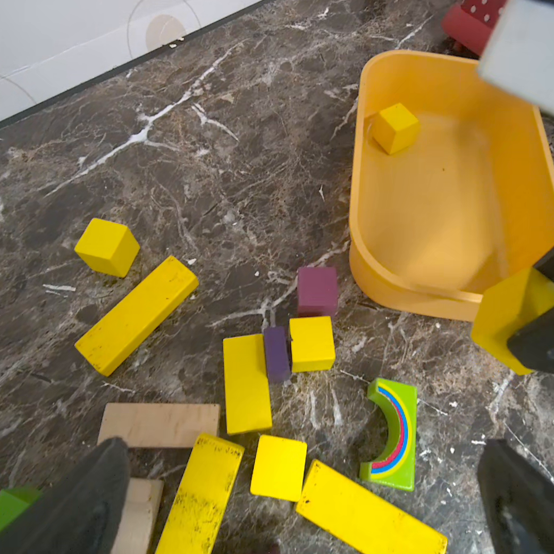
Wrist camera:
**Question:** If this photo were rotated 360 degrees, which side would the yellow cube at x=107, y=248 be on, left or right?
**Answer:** left

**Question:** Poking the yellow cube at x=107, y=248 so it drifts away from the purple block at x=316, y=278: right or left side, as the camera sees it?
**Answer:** right

